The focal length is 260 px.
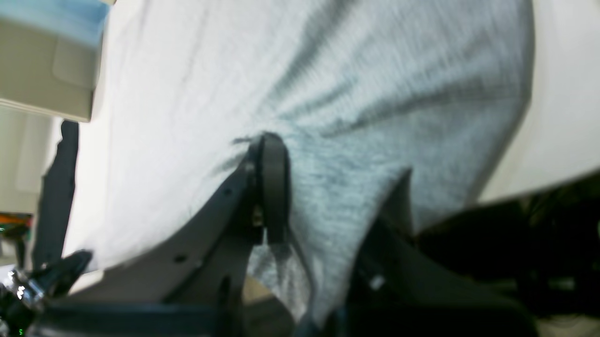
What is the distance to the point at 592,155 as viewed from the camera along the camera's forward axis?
0.112 meters

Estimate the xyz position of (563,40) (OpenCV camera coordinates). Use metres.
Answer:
(0.128, -0.063, 0.123)

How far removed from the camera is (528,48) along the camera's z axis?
0.123 metres

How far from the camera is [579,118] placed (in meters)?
0.116

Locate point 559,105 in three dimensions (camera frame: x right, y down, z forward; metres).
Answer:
(0.124, -0.030, 0.121)

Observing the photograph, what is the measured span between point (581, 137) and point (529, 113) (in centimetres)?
2.3

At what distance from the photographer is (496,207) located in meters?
0.124

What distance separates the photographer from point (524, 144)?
0.124 m

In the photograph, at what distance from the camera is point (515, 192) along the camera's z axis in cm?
12.5

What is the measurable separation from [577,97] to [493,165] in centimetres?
4.8

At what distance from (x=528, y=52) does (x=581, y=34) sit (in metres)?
0.025

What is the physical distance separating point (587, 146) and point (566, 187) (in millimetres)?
20

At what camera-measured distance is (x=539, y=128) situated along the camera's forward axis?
0.125m

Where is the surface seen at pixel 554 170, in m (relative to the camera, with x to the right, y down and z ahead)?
(0.119, 0.001, 0.119)

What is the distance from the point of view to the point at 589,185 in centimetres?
11.2

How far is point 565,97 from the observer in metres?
0.120
